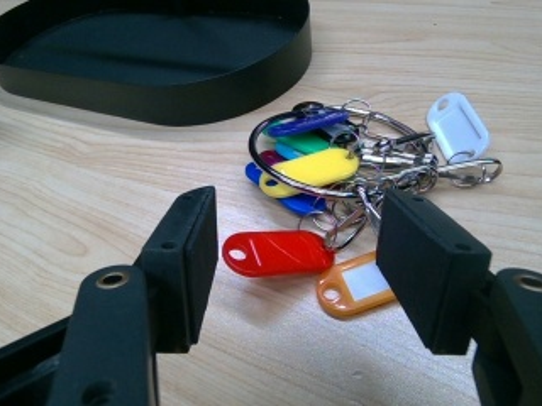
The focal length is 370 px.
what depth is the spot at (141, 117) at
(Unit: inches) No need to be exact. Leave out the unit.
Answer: 9
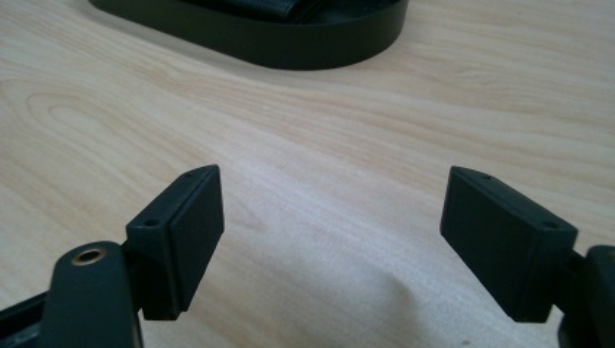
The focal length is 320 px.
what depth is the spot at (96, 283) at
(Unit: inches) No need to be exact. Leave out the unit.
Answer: 2
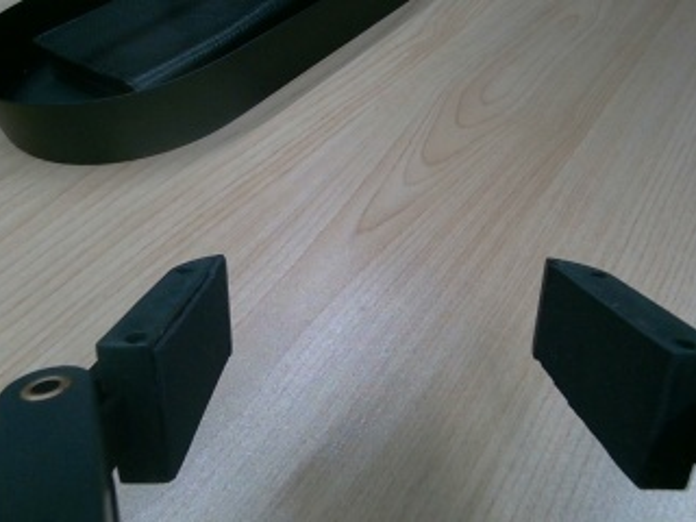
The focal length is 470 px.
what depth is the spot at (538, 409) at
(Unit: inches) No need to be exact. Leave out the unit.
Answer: 5
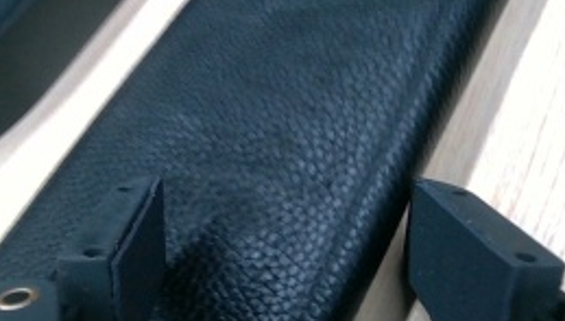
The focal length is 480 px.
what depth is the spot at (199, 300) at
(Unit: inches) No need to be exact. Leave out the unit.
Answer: 3
